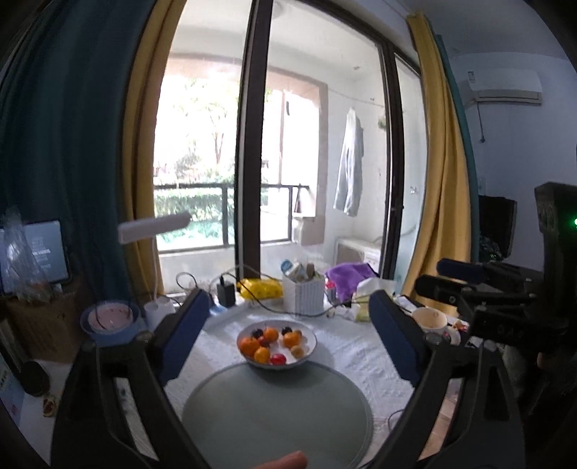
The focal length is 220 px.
Prompt: Need depth of point (307, 274) from the camera. Use millimeters. Return JSON.
Response: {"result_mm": 610}

Prompt: Find out if point (416, 264) is farther than 2000 millimeters from the camera
Return JSON.
Response: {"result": false}

Prompt: Is point (202, 376) less than 900 millimeters away from where the picture was taken? Return JSON.
Response: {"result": true}

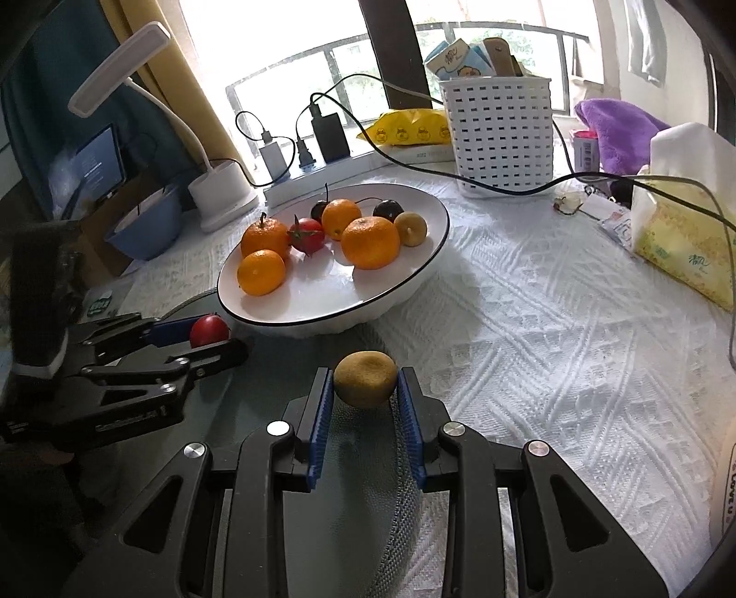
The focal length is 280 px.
Prompt: Need depth of point (384, 473) from the camera. Use millimeters. Return JSON.
Response: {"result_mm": 108}

Prompt: Find out if point (367, 118) is farther than 700 millimeters from the camera
Return JSON.
Response: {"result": true}

Prompt: Is point (373, 285) less than 100 millimeters away from where the picture was taken? Return JSON.
Response: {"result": false}

